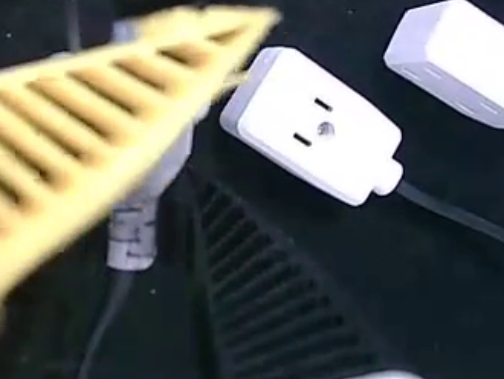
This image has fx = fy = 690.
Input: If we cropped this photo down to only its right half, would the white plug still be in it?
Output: No.
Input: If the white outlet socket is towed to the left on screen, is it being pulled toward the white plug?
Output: Yes.
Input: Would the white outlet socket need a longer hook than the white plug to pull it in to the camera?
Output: Yes.
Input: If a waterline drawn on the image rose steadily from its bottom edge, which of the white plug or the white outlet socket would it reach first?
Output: The white plug.
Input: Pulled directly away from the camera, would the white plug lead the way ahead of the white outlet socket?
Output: No.
